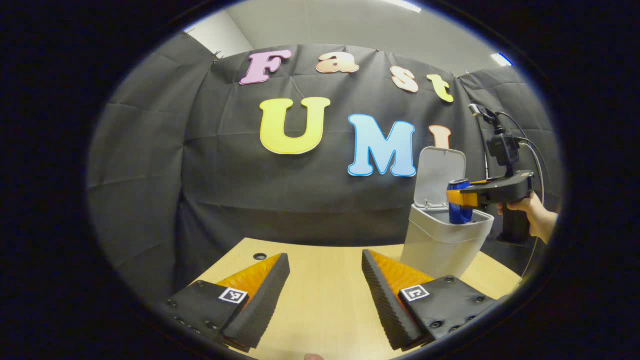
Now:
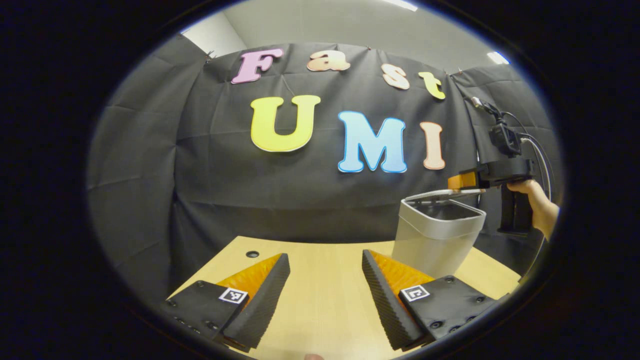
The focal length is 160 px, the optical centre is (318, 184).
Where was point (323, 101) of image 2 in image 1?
[333, 104]
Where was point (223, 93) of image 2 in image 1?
[232, 94]
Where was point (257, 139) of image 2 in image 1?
[266, 141]
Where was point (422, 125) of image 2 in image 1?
[431, 128]
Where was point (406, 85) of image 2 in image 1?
[415, 88]
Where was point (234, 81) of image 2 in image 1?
[242, 82]
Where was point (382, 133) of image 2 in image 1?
[392, 136]
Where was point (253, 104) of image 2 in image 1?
[262, 105]
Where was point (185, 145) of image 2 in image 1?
[193, 146]
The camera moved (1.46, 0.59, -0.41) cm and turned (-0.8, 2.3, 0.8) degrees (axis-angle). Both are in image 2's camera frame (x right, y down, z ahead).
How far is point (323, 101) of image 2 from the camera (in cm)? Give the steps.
Same point in image 1: (333, 104)
Lens distortion: too large to triangulate
Depth by eye ≈ 69.8 cm
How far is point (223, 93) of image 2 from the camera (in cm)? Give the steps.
Same point in image 1: (232, 94)
Lens distortion: too large to triangulate
Depth by eye ≈ 66.2 cm
